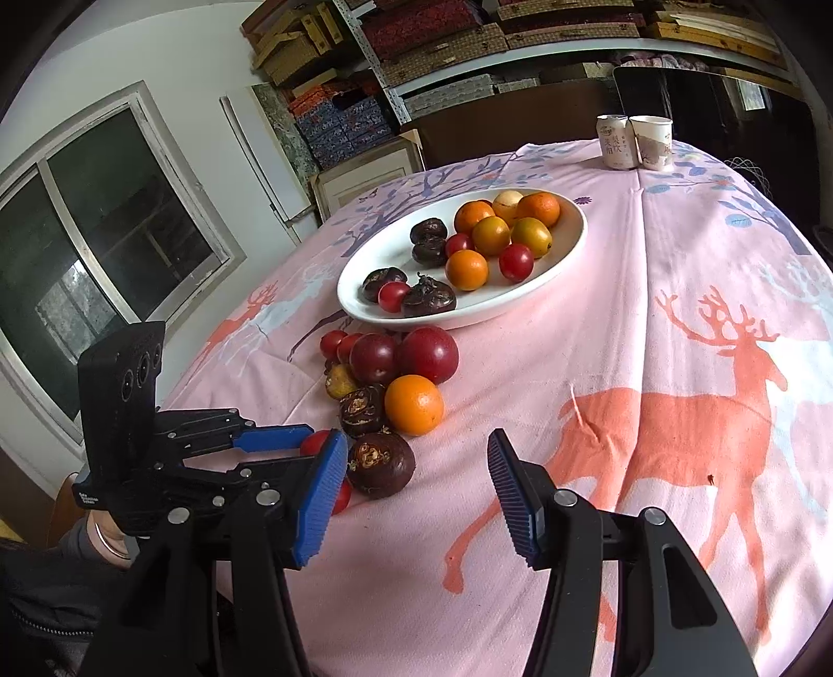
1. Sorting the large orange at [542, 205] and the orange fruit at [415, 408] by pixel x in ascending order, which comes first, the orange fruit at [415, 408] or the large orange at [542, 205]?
the orange fruit
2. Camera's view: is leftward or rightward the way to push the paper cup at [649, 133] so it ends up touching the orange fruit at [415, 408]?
leftward
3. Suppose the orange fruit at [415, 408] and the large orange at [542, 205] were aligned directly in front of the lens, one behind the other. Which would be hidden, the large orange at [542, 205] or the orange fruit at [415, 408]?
the large orange
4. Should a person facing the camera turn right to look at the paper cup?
no
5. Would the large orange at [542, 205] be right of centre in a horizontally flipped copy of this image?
no
